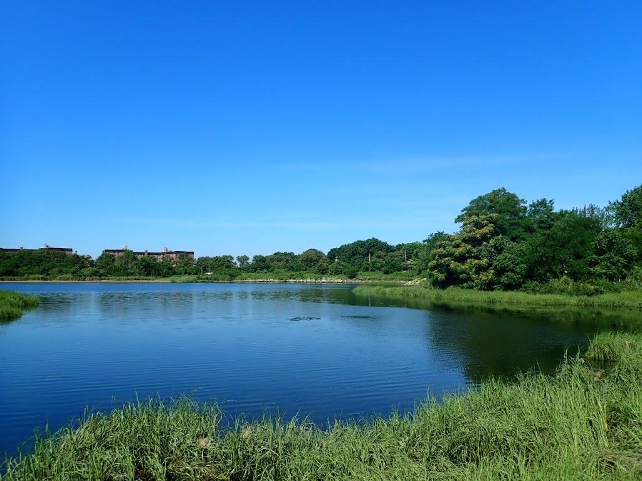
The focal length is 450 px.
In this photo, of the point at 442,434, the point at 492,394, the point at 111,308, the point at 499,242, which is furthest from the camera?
the point at 499,242

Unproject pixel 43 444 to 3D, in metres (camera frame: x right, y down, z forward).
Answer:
(-4.63, 3.42, 7.55)

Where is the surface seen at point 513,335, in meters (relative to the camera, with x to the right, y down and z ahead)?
(10.96, 5.42, 25.80)

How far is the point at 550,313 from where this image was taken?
35.7m

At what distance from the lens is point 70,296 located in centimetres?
5828

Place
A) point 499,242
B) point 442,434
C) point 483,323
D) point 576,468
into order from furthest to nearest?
point 499,242, point 483,323, point 442,434, point 576,468

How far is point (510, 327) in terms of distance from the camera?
95.5ft

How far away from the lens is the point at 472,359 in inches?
775

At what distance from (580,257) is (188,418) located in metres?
43.4

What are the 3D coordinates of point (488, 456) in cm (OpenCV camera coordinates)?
(273, 351, 736)

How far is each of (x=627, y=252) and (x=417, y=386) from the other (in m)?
35.1

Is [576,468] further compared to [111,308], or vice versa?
[111,308]

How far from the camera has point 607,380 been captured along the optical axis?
11523 mm

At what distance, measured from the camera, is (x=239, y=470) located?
24.3 feet

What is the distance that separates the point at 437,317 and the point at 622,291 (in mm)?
17270

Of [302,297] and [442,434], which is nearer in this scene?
[442,434]

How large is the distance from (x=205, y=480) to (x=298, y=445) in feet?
5.47

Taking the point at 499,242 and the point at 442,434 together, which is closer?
the point at 442,434

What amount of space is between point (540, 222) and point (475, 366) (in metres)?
45.4

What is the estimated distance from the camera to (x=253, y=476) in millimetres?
7336

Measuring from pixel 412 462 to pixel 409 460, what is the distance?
0.10 meters

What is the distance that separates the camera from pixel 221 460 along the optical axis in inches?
295

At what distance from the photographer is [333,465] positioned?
24.0 ft
